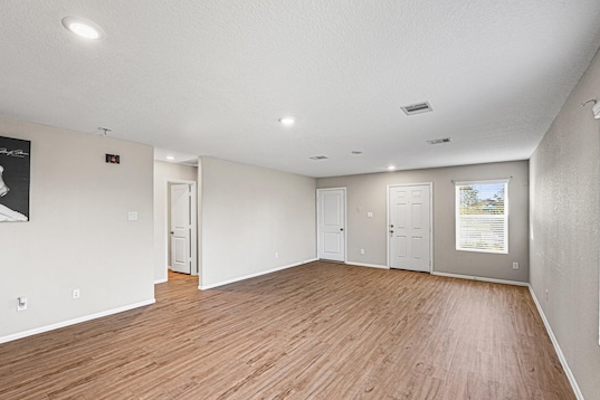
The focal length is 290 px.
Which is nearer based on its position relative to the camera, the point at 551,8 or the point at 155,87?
the point at 551,8

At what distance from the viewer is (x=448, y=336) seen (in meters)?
3.34

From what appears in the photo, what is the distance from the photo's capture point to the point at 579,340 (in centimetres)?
224

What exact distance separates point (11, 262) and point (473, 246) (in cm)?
757

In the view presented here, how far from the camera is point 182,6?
141cm

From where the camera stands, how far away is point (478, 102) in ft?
9.15

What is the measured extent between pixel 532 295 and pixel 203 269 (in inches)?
220

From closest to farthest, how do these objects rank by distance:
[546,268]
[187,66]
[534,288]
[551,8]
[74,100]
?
1. [551,8]
2. [187,66]
3. [74,100]
4. [546,268]
5. [534,288]

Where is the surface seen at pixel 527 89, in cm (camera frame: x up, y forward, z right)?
(90, 253, 187)

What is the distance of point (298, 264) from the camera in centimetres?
760

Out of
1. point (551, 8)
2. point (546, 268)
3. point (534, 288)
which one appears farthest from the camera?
point (534, 288)

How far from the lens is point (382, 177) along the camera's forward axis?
7391 mm

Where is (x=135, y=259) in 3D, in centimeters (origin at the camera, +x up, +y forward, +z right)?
(-89, 408, -245)

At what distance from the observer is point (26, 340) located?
2.91 m

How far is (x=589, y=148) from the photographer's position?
6.88ft

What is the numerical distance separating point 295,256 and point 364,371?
5.03 meters

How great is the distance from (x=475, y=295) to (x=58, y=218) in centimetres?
631

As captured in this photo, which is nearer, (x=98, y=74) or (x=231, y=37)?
(x=231, y=37)

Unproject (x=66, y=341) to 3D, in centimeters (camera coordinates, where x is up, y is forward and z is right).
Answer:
(-154, 293, -256)

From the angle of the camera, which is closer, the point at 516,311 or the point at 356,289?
the point at 516,311

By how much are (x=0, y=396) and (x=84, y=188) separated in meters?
2.30

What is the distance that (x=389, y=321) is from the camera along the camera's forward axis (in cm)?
376

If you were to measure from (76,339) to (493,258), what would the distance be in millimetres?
7056
